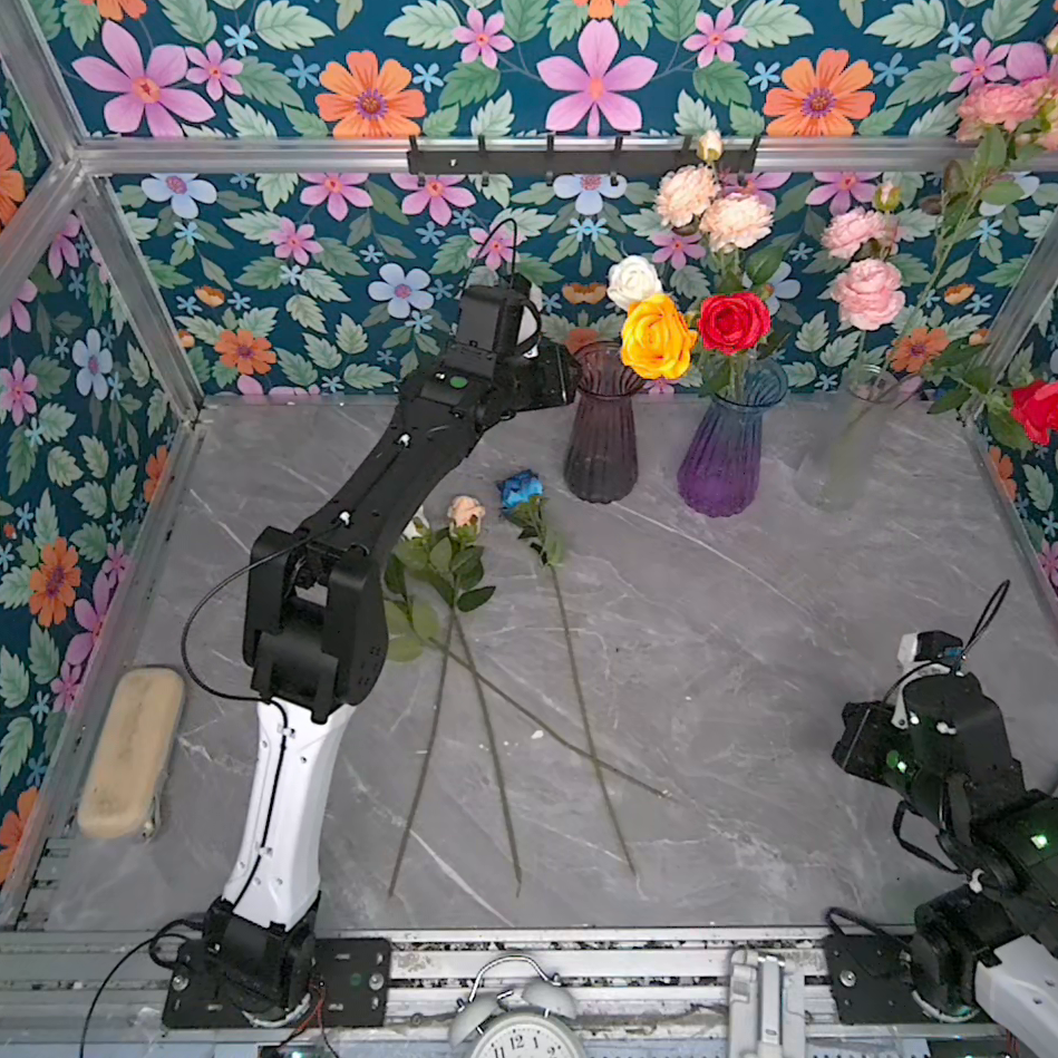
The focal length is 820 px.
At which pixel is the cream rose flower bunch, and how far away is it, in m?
(697, 196), 0.880 m
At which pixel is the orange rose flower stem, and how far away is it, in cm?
(658, 340), 70.0 cm
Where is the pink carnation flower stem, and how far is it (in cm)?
(869, 284), 87.4 cm
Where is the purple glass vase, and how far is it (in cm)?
(721, 466), 102.0 cm
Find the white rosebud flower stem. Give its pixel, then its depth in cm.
(631, 278), 74.4 cm
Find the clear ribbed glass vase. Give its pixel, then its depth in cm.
(853, 446), 102.7 cm
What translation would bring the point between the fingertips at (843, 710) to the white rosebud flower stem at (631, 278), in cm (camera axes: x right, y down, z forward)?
-22.4, -41.8, -8.3
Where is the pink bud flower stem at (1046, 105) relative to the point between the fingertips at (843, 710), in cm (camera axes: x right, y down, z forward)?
22.5, -62.7, 3.2
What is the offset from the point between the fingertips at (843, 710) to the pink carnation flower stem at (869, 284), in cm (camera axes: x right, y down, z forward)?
4.5, -44.2, 4.8
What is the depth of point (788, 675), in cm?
95.0
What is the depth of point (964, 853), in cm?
58.2
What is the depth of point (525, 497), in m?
1.05
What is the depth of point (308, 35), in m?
0.85
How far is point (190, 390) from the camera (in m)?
1.23
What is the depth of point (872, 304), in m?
0.87
